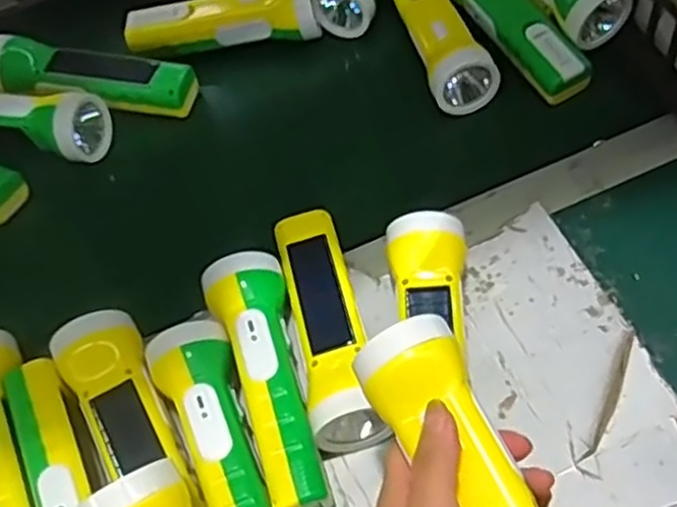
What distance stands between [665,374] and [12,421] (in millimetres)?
403

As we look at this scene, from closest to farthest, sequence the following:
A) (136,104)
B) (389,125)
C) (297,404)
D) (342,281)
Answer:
1. (297,404)
2. (342,281)
3. (136,104)
4. (389,125)

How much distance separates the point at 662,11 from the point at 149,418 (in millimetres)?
460

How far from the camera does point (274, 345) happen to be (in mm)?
446

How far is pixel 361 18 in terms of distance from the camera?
2.089ft

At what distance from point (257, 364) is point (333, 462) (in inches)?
3.05

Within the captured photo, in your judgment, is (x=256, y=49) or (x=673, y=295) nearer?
(x=673, y=295)

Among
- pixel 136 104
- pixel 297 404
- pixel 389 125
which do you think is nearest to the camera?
pixel 297 404

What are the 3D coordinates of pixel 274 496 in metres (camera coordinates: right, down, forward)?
(-0.036, 0.137, 0.406)

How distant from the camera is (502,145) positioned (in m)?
0.673

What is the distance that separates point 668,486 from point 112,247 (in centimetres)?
49.6

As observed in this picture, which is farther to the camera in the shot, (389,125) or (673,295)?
(389,125)

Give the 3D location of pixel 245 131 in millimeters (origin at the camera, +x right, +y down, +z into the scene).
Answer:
(-85, -112, 697)

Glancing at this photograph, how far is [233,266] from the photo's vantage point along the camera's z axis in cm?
48.4

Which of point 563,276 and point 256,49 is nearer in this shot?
point 563,276

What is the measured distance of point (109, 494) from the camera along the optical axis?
1.236 feet

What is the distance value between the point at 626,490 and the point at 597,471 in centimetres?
1.9

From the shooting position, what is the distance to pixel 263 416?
426 mm

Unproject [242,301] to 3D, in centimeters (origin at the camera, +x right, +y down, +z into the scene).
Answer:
(-5.9, 3.1, 46.2)

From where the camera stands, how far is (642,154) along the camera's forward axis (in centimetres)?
53.5

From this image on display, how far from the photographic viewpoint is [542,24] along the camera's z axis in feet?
1.881

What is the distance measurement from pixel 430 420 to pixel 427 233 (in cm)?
17.0

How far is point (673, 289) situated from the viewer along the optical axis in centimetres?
47.1
